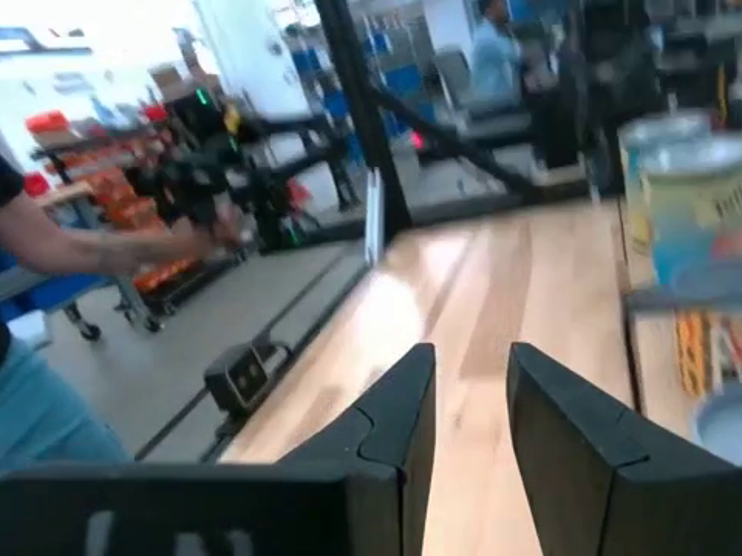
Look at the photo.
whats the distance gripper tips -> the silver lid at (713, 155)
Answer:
about 287 mm
